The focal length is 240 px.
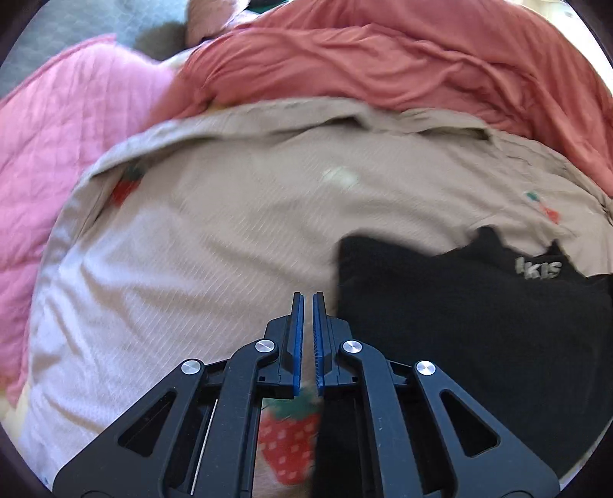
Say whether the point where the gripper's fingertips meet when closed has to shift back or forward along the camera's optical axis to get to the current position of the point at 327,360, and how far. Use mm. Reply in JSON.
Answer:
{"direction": "back", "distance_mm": 56}

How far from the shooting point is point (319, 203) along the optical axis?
0.20 m

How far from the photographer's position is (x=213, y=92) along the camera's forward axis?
36.5 centimetres

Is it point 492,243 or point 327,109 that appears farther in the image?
point 327,109

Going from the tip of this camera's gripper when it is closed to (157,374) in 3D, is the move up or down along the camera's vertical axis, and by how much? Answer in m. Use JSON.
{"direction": "down", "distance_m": 0.056}

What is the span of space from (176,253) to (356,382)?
0.17 metres

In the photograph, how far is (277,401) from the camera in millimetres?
120

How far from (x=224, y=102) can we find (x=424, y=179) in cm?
37.1

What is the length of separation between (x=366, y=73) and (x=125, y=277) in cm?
38.3

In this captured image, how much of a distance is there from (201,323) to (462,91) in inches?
20.25

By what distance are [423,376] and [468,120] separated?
14.66 inches

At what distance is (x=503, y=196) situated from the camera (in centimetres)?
21.2

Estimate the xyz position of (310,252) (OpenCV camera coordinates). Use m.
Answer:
(0.004, 0.006, 0.178)

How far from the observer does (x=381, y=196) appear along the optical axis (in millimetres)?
208

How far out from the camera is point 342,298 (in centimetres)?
13.1

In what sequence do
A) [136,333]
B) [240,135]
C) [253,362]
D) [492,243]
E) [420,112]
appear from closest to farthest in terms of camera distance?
[253,362] < [136,333] < [492,243] < [240,135] < [420,112]

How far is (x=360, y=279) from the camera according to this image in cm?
13.4

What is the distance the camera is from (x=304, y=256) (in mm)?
176

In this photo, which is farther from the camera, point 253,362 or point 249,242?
point 249,242

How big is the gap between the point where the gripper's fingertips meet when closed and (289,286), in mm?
35

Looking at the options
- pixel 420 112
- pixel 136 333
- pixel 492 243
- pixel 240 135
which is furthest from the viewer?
pixel 420 112

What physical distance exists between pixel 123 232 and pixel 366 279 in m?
0.23

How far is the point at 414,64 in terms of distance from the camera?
26.2 cm

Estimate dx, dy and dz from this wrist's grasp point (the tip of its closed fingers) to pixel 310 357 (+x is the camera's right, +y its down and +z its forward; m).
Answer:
(0.003, 0.035, 0.004)

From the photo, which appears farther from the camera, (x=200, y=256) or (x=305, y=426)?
(x=200, y=256)

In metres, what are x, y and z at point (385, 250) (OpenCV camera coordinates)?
(0.048, 0.004, 0.137)

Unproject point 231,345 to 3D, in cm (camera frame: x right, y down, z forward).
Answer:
(-4.9, 6.7, 14.0)
